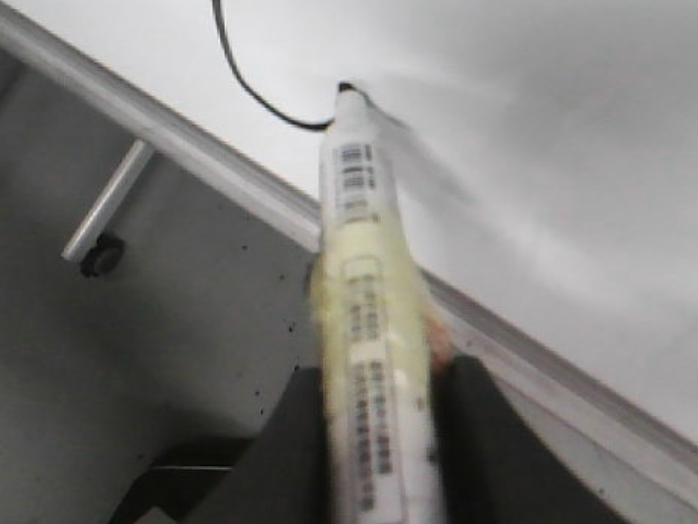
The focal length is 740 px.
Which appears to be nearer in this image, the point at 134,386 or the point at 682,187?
the point at 682,187

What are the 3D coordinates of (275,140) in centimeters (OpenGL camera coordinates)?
(-2.0, 3.3, -20.1)

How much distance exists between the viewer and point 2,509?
120.0 cm

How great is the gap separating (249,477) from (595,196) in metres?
0.09

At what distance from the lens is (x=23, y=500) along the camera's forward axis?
119.3 centimetres

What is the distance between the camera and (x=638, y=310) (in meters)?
0.16

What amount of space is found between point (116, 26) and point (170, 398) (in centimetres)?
99.3

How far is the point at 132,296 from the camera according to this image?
3.906 ft

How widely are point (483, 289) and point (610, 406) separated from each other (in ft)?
0.14

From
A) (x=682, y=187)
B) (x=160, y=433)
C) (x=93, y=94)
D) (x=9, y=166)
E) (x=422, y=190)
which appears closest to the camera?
(x=682, y=187)

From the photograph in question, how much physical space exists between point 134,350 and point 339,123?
1.09m

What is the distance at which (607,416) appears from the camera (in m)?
0.19

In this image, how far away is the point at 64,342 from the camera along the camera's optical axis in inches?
47.73

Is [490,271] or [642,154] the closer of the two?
[642,154]

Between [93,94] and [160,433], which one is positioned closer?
[93,94]

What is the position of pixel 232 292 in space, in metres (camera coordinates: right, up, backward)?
(-0.175, -0.045, -1.144)

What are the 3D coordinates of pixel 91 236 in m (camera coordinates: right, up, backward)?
(-0.381, 0.040, -1.134)

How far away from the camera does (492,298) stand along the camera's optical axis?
187mm

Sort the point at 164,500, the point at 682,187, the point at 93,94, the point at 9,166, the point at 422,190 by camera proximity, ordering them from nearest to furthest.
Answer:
the point at 682,187 < the point at 422,190 < the point at 93,94 < the point at 164,500 < the point at 9,166

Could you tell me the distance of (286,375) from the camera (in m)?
1.10

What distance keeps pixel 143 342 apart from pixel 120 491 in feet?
0.71

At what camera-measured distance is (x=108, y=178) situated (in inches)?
48.45
